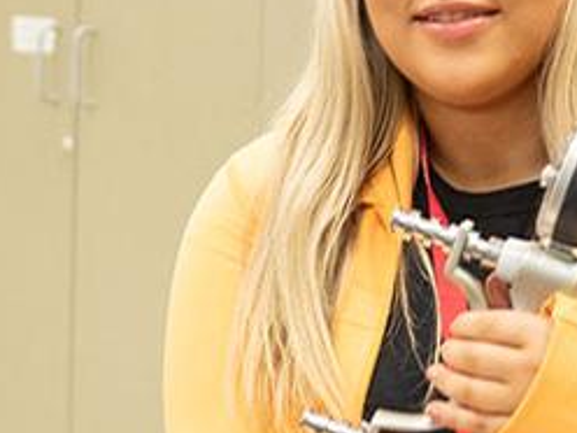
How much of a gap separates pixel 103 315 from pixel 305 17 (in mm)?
786

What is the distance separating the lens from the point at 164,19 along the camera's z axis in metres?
4.16

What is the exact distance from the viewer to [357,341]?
1.88 m

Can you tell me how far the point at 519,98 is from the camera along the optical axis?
196cm

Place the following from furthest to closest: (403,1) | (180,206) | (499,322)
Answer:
(180,206)
(403,1)
(499,322)

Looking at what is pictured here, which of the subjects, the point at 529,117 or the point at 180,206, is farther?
the point at 180,206

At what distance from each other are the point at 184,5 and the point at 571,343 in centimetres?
279

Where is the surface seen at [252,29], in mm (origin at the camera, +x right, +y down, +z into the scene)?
(-65, -336, 4017)

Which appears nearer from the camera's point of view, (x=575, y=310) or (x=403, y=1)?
(x=575, y=310)

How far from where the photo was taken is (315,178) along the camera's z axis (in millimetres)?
1913

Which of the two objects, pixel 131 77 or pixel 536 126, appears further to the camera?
pixel 131 77

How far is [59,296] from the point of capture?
4.40 metres

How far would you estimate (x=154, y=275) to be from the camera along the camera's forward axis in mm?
4245

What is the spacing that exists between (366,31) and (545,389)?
66cm

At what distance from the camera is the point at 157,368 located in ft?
13.9

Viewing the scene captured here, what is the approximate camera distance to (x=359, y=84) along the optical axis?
1.96 m

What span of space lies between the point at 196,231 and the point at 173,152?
2204 mm

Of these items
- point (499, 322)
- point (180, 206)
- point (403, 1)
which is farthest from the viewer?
point (180, 206)

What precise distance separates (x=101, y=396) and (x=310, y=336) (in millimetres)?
2544

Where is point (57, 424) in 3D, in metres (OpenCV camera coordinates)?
(-0.46, 0.41, 4.43)

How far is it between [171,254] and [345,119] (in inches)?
89.4

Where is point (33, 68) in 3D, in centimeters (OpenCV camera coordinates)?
(-50, -29, 435)

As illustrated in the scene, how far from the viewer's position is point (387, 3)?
1.92 metres
